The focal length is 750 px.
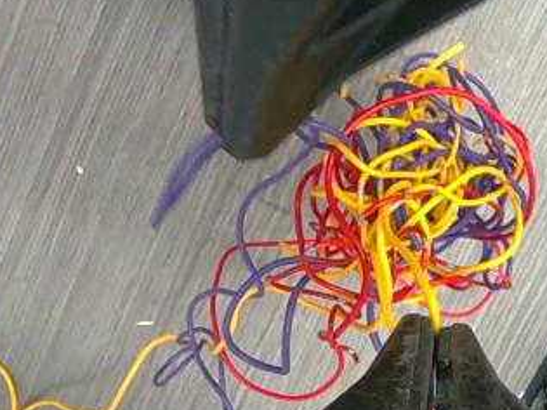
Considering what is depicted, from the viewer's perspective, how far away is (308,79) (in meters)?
0.150

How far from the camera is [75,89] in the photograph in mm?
324

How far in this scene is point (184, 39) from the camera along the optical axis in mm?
317

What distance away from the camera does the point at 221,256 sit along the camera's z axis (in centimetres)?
33.2

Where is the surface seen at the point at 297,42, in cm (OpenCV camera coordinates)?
(0.4, -2.6, 12.4)

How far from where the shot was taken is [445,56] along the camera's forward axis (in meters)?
0.302

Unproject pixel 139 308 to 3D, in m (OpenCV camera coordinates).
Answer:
(-0.055, 0.045, 0.339)

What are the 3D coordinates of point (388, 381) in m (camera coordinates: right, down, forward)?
(0.016, 0.025, 0.105)

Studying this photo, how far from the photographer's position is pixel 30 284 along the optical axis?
0.341 m

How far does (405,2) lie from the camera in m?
0.152

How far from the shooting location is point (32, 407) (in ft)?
1.150

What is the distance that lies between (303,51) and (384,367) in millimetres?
57

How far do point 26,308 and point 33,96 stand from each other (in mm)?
88

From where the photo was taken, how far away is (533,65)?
306mm
